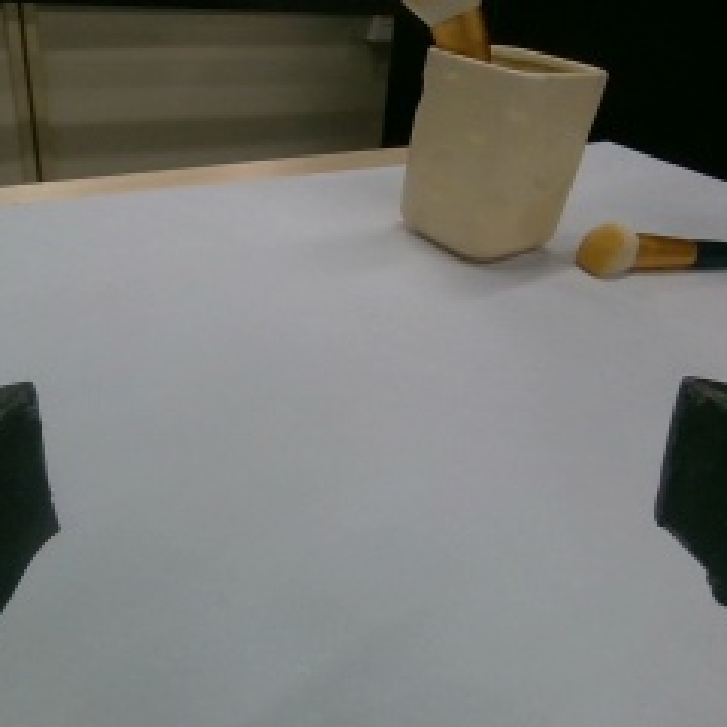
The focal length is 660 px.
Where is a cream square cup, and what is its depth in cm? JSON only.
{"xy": [501, 146], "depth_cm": 35.3}
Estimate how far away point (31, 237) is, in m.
0.37
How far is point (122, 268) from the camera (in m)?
0.35
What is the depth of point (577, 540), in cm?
21.8
